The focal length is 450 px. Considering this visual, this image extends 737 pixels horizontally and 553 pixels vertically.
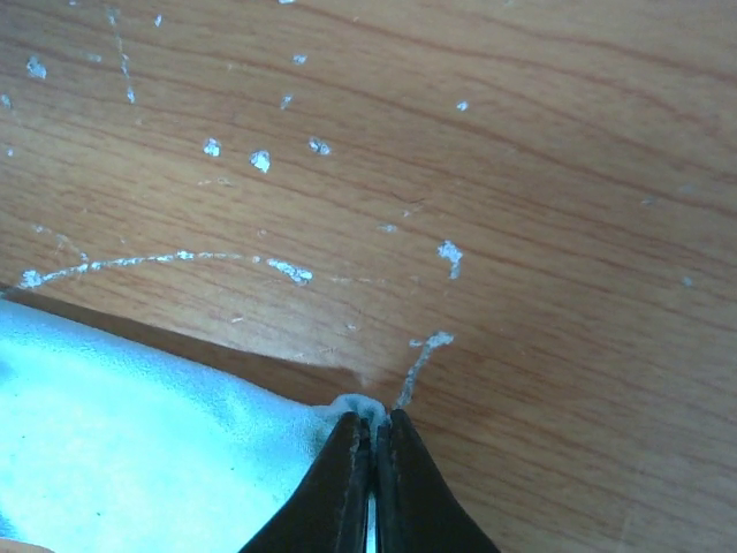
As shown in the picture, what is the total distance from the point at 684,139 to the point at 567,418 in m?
0.055

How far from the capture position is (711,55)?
76 millimetres

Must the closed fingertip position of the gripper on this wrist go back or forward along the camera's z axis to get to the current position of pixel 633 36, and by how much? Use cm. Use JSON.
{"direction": "back", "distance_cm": 1.7}

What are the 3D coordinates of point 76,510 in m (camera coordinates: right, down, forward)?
(-0.078, 0.063, 0.119)

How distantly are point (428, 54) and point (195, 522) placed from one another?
0.120m

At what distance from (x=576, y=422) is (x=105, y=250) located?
0.113 metres

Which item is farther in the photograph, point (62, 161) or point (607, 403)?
point (62, 161)

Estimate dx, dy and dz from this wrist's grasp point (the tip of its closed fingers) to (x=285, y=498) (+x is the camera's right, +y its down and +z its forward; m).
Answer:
(-0.021, 0.020, 0.009)

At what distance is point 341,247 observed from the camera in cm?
9.5

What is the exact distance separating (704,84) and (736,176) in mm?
17

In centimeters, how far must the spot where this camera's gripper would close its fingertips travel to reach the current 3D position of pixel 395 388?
0.9

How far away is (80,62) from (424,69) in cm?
8.2

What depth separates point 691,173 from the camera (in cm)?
7.8

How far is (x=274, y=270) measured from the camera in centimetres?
10.0

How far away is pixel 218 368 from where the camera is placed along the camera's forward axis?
4.16 inches

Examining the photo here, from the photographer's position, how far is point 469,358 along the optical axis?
91 millimetres

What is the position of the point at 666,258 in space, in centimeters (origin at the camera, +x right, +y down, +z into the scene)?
(5.4, -0.3, 8.1)

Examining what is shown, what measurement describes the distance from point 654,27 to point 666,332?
5.4cm

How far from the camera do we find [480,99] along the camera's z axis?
8.6 cm

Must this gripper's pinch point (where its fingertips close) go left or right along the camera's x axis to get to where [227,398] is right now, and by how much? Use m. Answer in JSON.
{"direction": "left", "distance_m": 0.034}

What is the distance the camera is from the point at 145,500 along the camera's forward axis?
0.371 ft

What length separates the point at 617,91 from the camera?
0.262ft

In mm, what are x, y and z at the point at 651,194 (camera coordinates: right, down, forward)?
(51, -14, 80)

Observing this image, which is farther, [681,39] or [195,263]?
[195,263]
